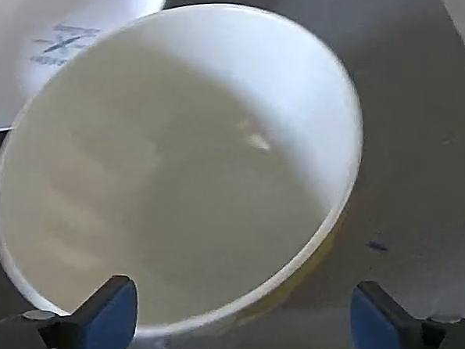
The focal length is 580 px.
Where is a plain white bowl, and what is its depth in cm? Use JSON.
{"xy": [194, 153], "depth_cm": 27.1}
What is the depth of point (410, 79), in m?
0.28
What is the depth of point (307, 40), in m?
0.21
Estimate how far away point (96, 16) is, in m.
0.36
